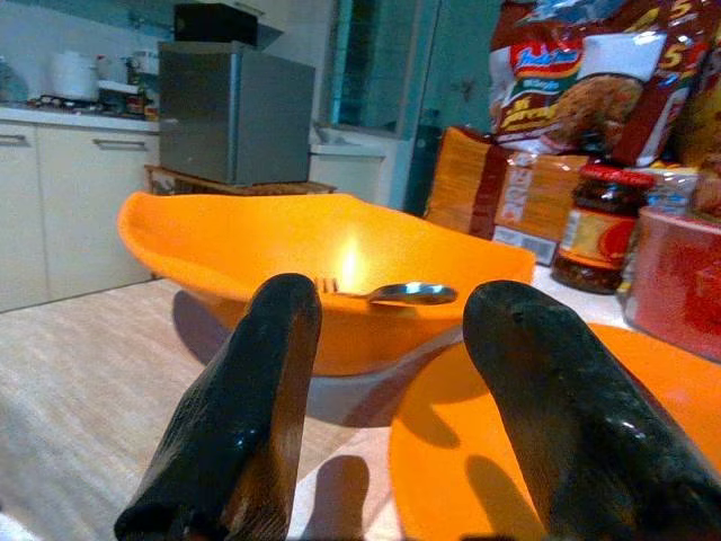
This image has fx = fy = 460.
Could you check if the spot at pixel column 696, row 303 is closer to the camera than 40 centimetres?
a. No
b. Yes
b
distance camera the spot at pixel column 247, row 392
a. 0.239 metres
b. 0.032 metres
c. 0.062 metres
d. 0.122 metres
c
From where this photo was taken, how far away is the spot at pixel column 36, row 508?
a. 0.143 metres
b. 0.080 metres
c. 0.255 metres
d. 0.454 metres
a
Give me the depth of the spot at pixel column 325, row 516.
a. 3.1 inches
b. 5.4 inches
b
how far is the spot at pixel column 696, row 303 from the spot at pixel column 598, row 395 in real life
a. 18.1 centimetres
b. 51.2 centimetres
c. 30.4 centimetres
c
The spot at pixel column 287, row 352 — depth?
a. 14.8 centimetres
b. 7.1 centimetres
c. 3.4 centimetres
b
